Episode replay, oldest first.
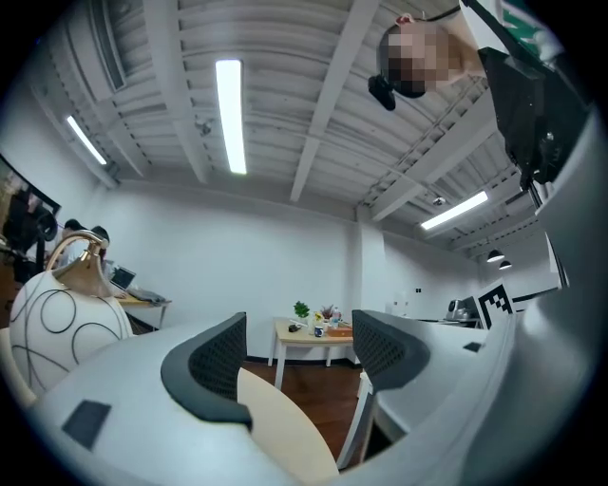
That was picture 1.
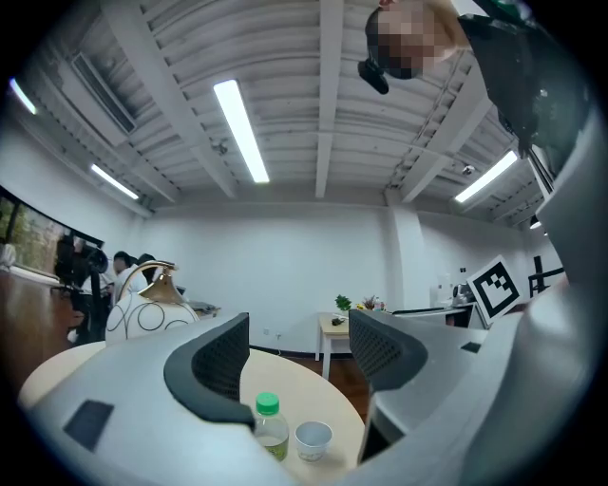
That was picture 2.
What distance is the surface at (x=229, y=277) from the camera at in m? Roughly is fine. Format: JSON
{"answer_m": 2.3}

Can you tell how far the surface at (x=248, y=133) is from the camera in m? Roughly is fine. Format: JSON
{"answer_m": 1.1}

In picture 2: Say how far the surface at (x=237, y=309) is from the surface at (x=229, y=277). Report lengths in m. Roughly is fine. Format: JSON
{"answer_m": 0.6}

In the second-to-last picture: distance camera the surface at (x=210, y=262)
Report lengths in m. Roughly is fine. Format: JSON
{"answer_m": 2.0}

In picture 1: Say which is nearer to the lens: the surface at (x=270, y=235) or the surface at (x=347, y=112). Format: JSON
{"answer": "surface at (x=347, y=112)"}

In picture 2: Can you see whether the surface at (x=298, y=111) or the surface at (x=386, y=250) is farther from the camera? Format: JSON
{"answer": "surface at (x=386, y=250)"}

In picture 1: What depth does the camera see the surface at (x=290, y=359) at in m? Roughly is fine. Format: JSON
{"answer_m": 1.8}

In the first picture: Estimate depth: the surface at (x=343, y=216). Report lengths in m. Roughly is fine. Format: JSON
{"answer_m": 2.8}

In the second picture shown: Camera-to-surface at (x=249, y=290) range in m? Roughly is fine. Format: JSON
{"answer_m": 2.2}

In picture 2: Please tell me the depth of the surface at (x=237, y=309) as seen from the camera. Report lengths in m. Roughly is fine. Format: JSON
{"answer_m": 2.1}

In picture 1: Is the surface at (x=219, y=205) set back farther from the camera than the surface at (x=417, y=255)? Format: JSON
{"answer": false}

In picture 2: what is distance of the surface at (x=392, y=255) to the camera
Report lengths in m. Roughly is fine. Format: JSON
{"answer_m": 2.3}

